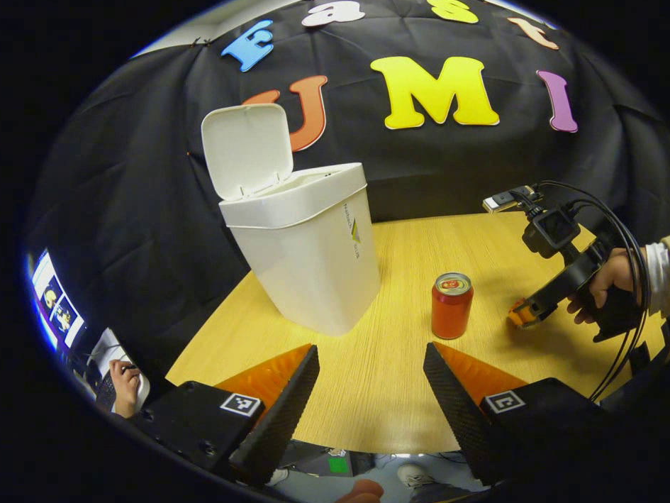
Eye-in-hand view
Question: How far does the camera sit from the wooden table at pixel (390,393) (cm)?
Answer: 24.9 cm

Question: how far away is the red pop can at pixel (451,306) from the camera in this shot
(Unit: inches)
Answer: 10.4 in

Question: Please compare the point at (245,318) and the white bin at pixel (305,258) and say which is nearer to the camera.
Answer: the white bin at pixel (305,258)

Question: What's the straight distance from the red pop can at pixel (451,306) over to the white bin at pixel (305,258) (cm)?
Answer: 20.7 cm

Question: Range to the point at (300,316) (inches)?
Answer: 15.6 in

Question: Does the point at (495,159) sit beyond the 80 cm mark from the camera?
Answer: no

